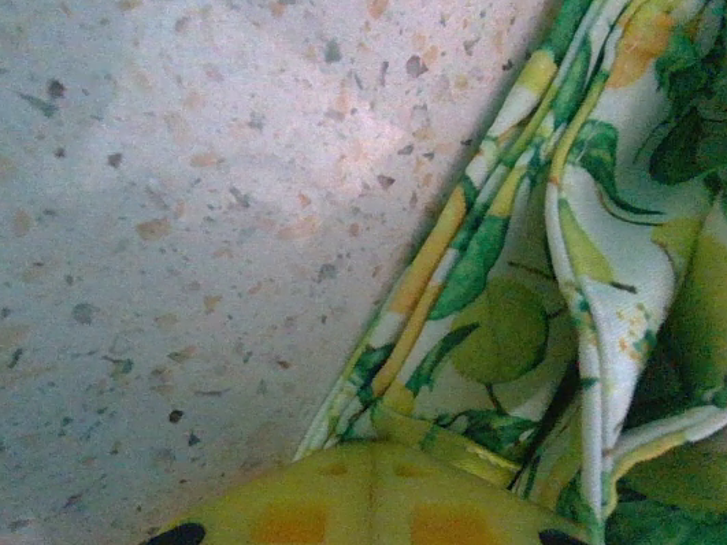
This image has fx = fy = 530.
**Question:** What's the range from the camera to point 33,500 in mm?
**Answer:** 65

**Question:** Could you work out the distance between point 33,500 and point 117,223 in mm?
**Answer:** 37

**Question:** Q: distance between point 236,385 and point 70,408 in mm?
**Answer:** 21

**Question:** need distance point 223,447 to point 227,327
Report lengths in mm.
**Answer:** 20

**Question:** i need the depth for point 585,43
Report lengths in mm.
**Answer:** 81

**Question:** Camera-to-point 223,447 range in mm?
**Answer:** 78

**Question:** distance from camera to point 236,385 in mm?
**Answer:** 76

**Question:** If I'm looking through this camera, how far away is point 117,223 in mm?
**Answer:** 59

